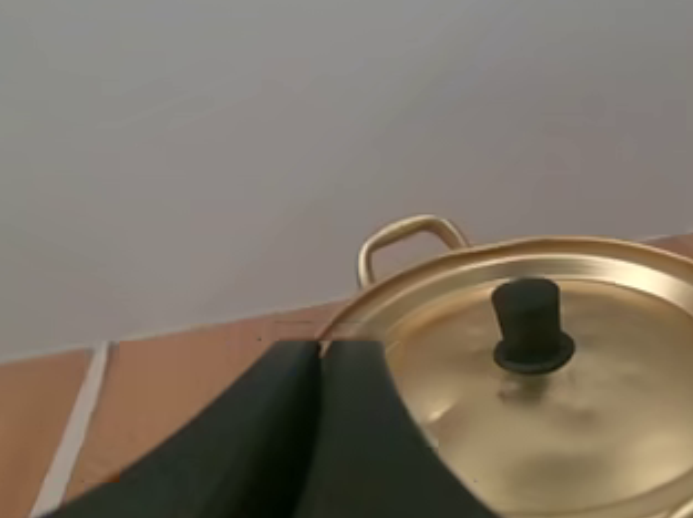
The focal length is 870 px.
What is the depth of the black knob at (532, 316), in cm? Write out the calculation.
Actual size: about 3.2 cm
Edge pixels: (531, 277), (535, 372)
Size in the image = sqrt((535 - 531)^2 + (372 - 277)^2) = 95 px
Depth = focal length * actual size / size in the image = 870 * 3.2 / 95 = 29.3 cm
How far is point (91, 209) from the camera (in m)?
0.477
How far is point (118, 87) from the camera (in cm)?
45.5
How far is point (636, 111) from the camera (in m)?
0.494
